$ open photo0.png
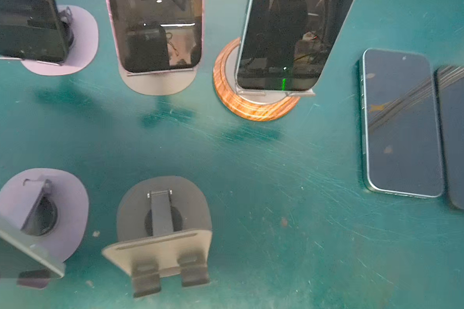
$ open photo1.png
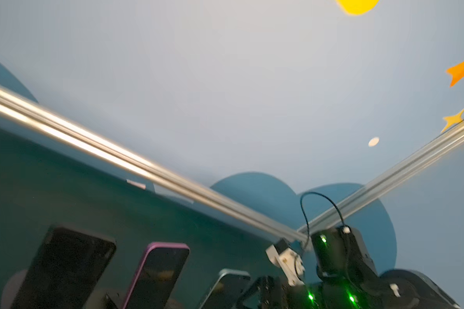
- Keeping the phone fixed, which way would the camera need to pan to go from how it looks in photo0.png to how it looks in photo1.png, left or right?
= right
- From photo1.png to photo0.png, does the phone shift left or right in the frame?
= right
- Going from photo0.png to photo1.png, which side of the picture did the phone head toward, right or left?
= left
